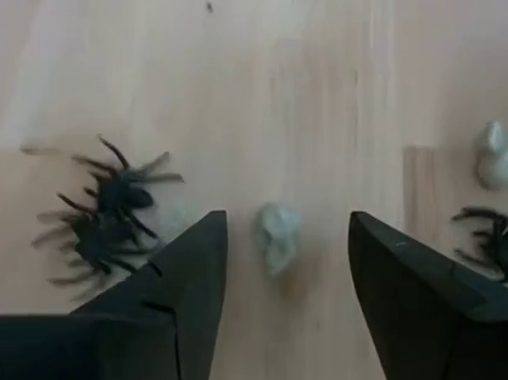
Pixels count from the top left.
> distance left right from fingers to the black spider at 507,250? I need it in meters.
right: 0.06 m
